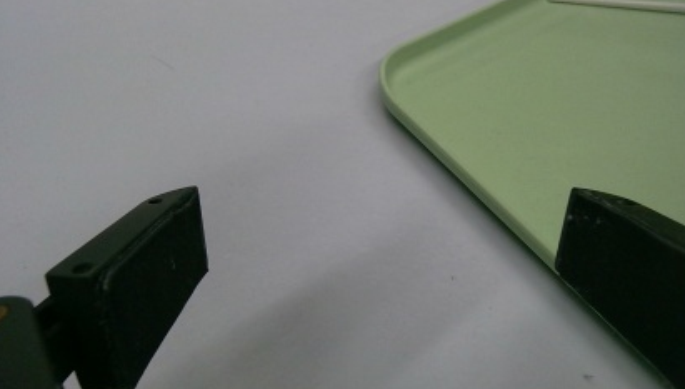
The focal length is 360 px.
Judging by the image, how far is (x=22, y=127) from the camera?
174mm

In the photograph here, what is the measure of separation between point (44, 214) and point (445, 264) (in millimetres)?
172

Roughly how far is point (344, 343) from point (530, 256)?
0.090 metres

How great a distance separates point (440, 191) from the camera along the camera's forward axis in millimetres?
172

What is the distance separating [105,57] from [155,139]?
70 millimetres

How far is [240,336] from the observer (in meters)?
0.134

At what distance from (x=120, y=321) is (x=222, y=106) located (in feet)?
0.486

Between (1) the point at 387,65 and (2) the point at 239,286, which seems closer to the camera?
(2) the point at 239,286

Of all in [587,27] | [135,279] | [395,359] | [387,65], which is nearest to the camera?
[135,279]

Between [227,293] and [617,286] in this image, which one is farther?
[227,293]

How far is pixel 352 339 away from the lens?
13.6 centimetres

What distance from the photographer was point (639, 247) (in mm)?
75

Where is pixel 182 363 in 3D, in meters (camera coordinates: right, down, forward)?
(-0.057, 0.060, 0.128)

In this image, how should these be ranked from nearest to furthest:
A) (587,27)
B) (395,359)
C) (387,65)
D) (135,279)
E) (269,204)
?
(135,279)
(395,359)
(269,204)
(387,65)
(587,27)

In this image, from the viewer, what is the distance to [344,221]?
16.1 cm

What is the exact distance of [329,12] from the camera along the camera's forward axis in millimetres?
237

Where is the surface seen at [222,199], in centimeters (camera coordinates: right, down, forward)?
(-5.4, 0.2, 16.2)

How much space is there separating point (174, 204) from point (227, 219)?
7.9cm

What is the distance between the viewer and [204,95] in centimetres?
19.2

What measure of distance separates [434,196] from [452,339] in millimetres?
64

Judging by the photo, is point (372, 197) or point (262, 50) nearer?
point (372, 197)

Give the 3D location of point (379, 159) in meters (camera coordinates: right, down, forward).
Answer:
(0.018, -0.017, 0.179)

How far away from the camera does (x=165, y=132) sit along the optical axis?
179mm
